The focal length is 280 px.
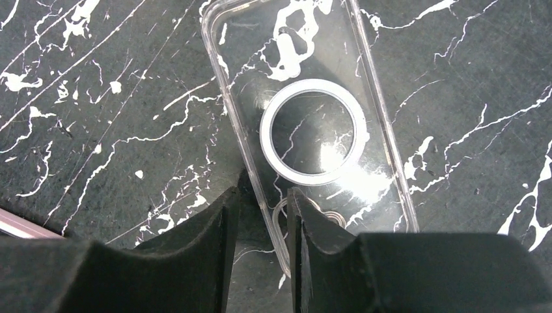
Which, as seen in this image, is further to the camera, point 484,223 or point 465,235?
point 484,223

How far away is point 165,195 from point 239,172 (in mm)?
45

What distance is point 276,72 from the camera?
0.482ft

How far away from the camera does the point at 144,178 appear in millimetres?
159

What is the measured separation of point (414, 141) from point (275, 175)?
3.00 inches

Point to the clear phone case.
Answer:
(313, 130)

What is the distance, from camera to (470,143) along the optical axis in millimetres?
148

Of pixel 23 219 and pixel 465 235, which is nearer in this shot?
pixel 465 235

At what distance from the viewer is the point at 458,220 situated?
15.5cm

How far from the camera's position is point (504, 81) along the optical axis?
0.468 ft

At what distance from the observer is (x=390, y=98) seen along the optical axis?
5.76 inches

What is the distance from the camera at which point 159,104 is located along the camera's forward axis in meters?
0.152

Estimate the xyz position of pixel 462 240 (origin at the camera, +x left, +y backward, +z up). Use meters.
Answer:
(-0.023, -0.034, -0.010)

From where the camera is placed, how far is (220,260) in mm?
94

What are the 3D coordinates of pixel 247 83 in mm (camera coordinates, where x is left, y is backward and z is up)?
(15, -148, 40)

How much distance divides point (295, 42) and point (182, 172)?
92 mm

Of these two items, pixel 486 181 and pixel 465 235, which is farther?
pixel 486 181
